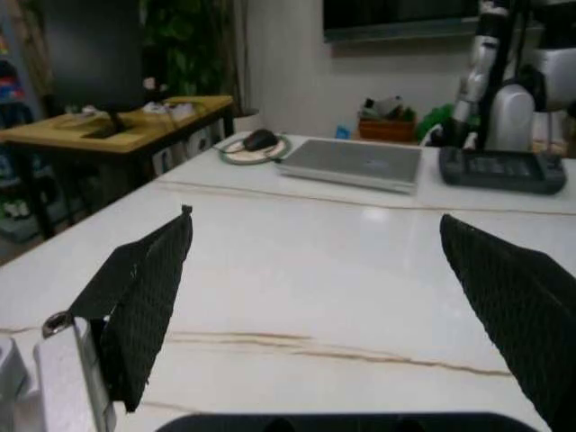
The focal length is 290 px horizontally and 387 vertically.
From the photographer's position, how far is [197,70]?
2429mm

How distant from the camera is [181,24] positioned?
7.330 ft

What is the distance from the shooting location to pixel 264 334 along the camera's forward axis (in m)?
0.339

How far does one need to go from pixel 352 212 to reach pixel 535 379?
0.454 metres

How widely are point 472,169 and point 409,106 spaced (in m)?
1.821

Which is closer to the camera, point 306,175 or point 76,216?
point 306,175

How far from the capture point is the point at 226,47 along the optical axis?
252.2 cm

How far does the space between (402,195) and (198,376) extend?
0.439 meters

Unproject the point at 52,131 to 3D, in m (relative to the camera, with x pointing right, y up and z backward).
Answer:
(-1.151, 0.318, -1.409)

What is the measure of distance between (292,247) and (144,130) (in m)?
1.093

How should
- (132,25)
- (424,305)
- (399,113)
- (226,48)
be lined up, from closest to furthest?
(424,305) → (132,25) → (399,113) → (226,48)

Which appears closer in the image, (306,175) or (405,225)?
(405,225)

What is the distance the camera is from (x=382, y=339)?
31.8 cm

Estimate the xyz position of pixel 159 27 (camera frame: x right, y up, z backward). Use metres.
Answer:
(-0.988, 1.118, -2.246)

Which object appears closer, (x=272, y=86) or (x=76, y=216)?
(x=76, y=216)

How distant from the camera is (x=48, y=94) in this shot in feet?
7.085

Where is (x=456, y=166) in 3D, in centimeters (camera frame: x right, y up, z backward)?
(33.9, 7.7, -57.1)

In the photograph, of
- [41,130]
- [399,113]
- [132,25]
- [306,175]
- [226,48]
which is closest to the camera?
[306,175]

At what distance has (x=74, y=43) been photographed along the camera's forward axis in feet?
3.973

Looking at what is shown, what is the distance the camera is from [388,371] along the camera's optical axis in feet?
0.951

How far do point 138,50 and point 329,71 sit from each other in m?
1.644

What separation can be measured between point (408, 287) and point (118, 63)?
4.123ft

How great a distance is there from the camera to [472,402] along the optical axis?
259mm
